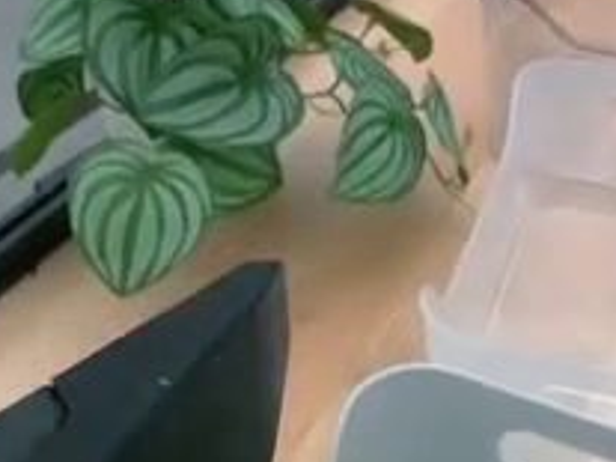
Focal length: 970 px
(1) depth from camera for point 43,290
Measure in centimetres.
Solution: 45.7
(2) How far from the camera would you say point 87,427 is? Measure in centimetres.
Solution: 7.2
(3) Which is the closer of the two, point 572,1 or point 156,70?
Solution: point 156,70
(4) Which is closer: point 28,445, point 305,299?
Solution: point 28,445
